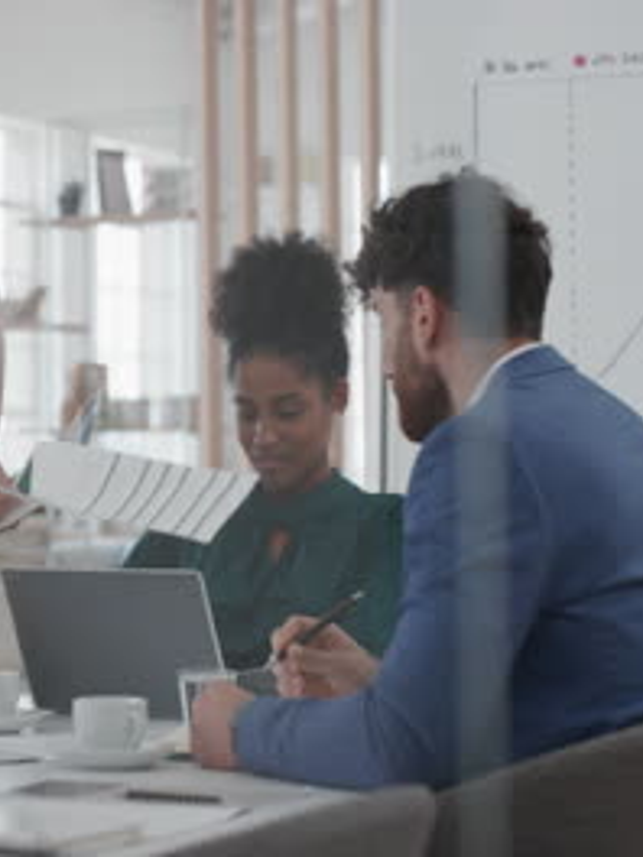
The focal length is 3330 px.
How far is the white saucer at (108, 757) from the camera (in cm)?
346.9
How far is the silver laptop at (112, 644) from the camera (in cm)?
388.9
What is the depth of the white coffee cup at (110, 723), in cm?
350.0
